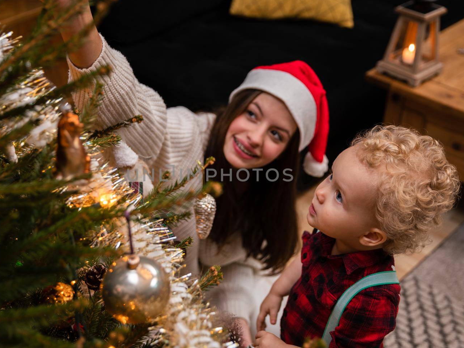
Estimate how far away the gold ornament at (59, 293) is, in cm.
65.1
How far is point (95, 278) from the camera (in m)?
0.67
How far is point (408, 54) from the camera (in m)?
1.93
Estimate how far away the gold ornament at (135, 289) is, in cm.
50.0
